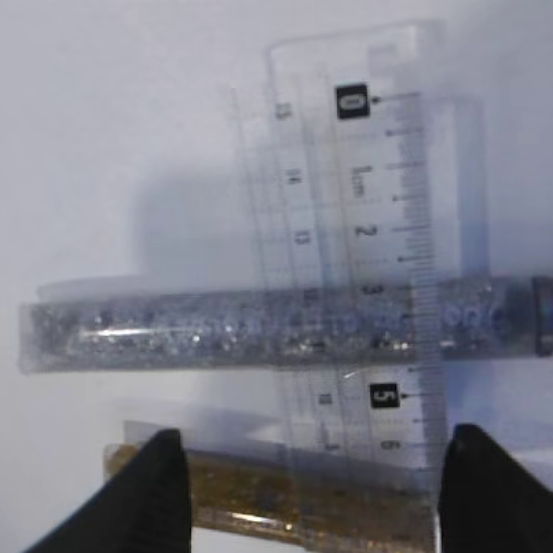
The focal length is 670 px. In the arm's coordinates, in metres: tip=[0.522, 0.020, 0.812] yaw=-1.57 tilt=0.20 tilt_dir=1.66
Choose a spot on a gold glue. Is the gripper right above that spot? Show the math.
Gold glue: at (301, 502)
Spot straight below the gripper: (323, 402)
Error right in the image ≈ -0.004 m
Error up in the image ≈ -0.023 m
Image right, in the arm's axes = (cos(yaw), sin(yaw)) = (cos(-1.57), sin(-1.57)) = (0.001, -1.000)
Image up, in the arm's axes = (-sin(yaw), cos(yaw)) = (1.000, 0.001)
Move = error right · image right + error up · image up = -0.004 · (0.001, -1.000) + (-0.023) · (1.000, 0.001) = (-0.023, 0.004) m
Goal = tip + move = (0.522, 0.020) + (-0.023, 0.004) = (0.499, 0.024) m
Length of the move = √((-0.023)² + 0.004²) = 0.023 m
Lined up (within 0.02 m)? 0.023 ≥ 0.02, so no
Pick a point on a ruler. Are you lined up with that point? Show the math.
Ruler: at (391, 344)
Spot straight below the gripper: (323, 402)
Error right in the image ≈ 0.013 m
Error up in the image ≈ 0.015 m
Image right, in the arm's axes = (cos(yaw), sin(yaw)) = (cos(-1.57), sin(-1.57)) = (0.001, -1.000)
Image up, in the arm's axes = (-sin(yaw), cos(yaw)) = (1.000, 0.001)
Move = error right · image right + error up · image up = 0.013 · (0.001, -1.000) + 0.015 · (1.000, 0.001) = (0.015, -0.013) m
Goal = tip + move = (0.522, 0.020) + (0.015, -0.013) = (0.537, 0.007) m
Length of the move = √(0.015² + (-0.013)²) = 0.01985 m
Lined up (within 0.02 m)? 0.01985 < 0.02, so yes
